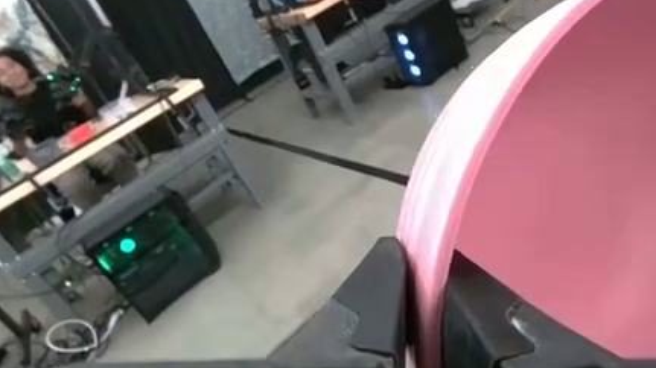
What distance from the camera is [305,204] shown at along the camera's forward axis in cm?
323.8

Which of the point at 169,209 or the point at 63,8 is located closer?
the point at 169,209

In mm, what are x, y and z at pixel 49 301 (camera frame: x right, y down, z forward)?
(-1759, 747, 3260)

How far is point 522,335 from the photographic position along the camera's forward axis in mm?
62

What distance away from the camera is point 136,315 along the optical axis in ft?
10.097

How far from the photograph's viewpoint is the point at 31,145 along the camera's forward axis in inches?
130.89

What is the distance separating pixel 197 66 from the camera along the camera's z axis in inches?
188.99

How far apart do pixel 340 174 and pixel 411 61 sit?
118.0cm

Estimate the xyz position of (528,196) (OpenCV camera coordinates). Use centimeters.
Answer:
(5.7, 0.4, 13.6)

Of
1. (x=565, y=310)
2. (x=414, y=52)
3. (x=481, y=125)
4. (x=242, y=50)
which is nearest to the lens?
(x=481, y=125)

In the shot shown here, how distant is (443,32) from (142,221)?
259.9 cm

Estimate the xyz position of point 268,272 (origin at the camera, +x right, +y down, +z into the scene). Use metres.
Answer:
(-0.323, 0.492, 2.770)

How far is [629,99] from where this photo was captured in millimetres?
136

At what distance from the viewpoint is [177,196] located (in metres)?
3.083

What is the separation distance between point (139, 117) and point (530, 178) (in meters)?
3.249

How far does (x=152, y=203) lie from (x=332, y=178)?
1136 millimetres

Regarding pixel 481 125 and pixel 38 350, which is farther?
pixel 38 350

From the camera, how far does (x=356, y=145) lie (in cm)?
360.8

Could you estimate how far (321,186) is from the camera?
3.351 m

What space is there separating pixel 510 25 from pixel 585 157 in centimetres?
436.5

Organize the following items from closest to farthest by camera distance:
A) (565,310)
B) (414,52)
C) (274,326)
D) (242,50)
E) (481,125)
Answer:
(481,125)
(565,310)
(274,326)
(414,52)
(242,50)

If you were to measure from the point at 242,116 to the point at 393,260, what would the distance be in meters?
5.550

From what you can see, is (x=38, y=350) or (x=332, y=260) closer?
(x=332, y=260)
